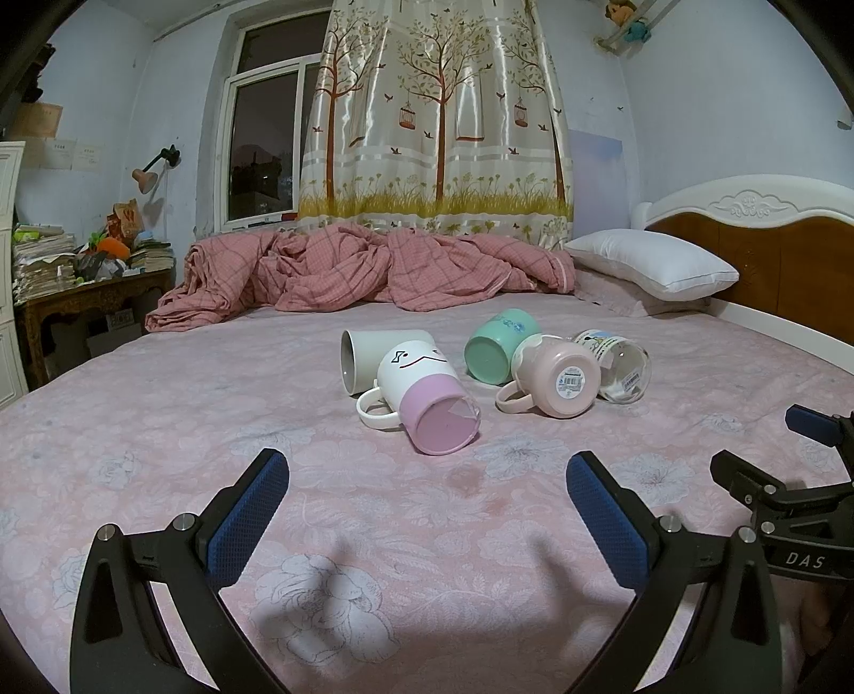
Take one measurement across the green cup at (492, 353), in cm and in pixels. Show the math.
Actual span ≈ 11.6 cm
Endpoints: (477, 379), (520, 310)
Span in pixels = sqrt((520 - 477)^2 + (379 - 310)^2) = 81 px
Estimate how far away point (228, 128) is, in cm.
122.4
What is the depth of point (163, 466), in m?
0.22
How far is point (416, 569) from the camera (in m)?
0.15
